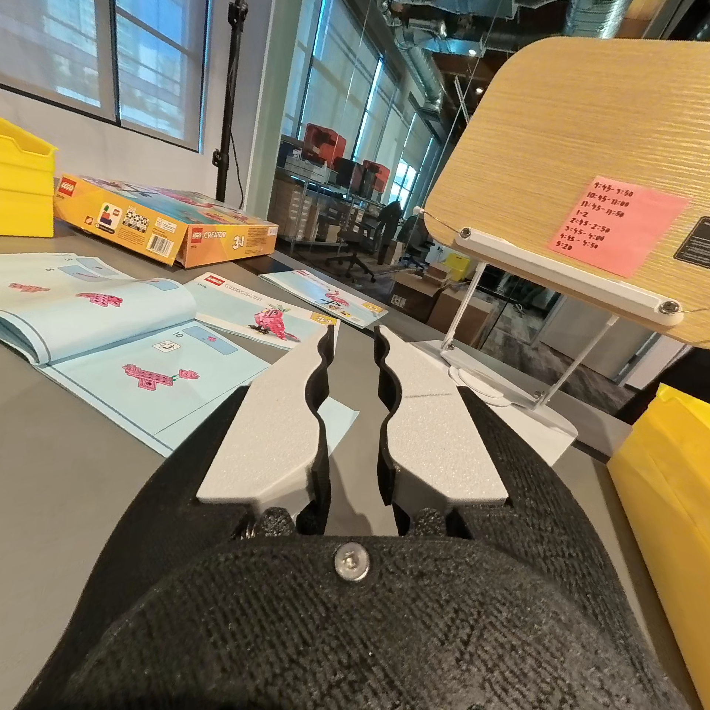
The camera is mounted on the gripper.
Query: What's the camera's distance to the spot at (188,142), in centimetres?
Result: 285.4 centimetres.
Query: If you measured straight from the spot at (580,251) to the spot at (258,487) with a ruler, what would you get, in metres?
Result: 0.362 metres.
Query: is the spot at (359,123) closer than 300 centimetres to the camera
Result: No.
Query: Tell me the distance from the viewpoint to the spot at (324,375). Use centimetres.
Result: 10.4 centimetres.
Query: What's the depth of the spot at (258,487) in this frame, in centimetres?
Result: 6.6 centimetres.
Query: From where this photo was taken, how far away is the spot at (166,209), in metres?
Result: 0.410 metres.
